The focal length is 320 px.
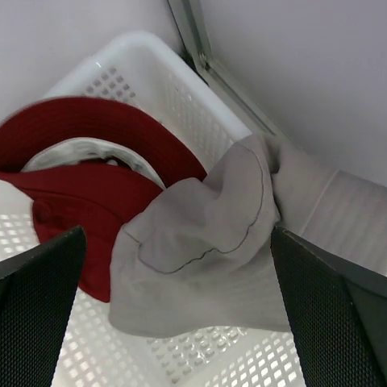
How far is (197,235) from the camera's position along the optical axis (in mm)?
239

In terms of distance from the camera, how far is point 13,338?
85 millimetres

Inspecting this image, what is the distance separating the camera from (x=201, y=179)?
1.062 feet

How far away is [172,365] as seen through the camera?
0.339 meters

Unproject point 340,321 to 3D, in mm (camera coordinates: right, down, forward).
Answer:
(41, 36, 89)

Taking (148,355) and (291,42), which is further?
(148,355)

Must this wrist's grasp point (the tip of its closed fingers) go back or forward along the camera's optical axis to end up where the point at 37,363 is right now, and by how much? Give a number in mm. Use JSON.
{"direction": "back", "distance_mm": 49}

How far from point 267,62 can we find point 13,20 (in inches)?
8.77

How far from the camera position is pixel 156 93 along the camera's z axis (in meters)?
0.367

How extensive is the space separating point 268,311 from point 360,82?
0.608ft

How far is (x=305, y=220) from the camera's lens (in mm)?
227

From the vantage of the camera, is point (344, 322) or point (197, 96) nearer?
point (344, 322)

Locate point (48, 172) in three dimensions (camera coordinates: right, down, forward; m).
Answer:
(-0.149, -0.022, 0.317)

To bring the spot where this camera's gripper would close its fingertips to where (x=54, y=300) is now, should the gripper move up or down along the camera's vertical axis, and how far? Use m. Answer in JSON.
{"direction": "down", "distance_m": 0.022}

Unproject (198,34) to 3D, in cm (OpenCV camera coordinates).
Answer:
(0.6, -19.0, 37.5)

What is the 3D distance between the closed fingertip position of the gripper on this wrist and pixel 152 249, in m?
0.117

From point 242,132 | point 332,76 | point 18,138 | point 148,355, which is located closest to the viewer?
point 332,76

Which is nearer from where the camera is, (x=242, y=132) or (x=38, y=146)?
(x=242, y=132)

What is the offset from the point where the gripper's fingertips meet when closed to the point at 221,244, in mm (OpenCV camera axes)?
(27, 20, 87)

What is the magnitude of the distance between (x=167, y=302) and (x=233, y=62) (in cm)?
27.8

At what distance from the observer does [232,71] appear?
401 millimetres

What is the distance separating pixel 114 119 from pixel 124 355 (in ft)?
0.852

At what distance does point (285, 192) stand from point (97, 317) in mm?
255

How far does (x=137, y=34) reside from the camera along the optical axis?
318mm

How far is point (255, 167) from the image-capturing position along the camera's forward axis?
0.231 meters

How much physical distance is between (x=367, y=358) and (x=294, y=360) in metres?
0.283

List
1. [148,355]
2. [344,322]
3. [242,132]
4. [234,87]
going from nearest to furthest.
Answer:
[344,322] → [242,132] → [148,355] → [234,87]
